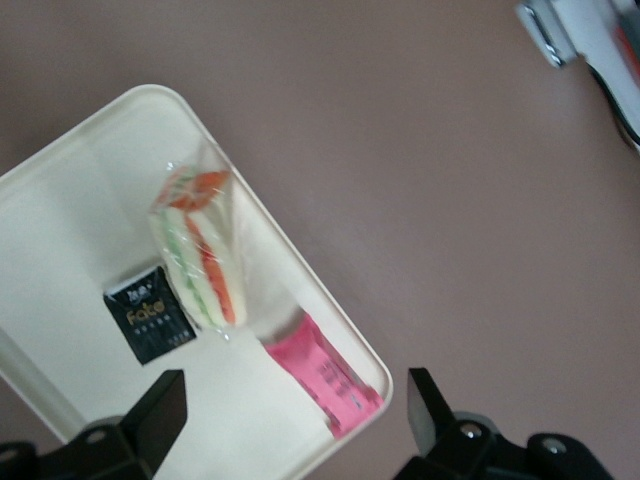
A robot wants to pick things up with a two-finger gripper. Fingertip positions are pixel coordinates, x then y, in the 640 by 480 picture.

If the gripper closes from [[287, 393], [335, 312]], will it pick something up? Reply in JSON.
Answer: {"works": true}

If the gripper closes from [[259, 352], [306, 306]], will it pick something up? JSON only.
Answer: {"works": false, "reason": "off_balance"}

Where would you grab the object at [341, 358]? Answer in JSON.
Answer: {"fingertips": [[301, 395], [354, 354]]}

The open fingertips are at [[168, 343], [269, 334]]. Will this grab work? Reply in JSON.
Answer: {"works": false, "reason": "finger_hits_object"}

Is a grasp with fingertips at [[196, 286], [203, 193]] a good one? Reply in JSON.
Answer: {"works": false, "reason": "slips"}

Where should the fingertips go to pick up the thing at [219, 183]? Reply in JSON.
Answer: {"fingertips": [[146, 258], [255, 245]]}

